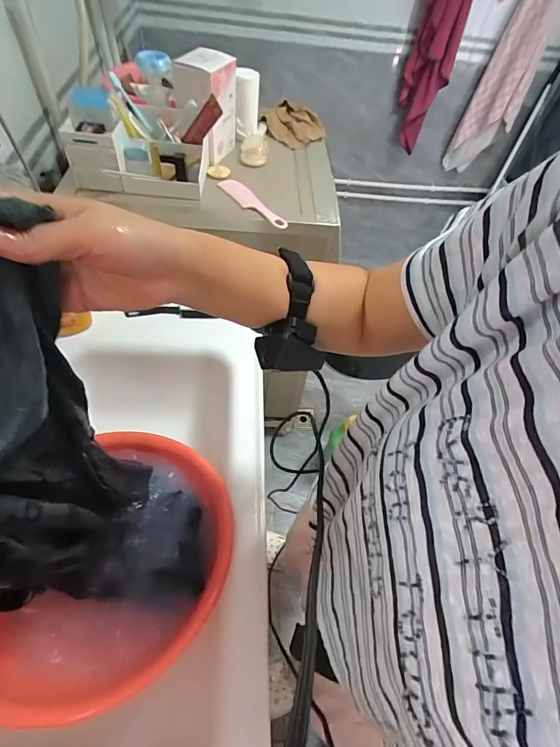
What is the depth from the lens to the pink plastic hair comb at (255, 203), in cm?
80.5
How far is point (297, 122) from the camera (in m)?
0.953
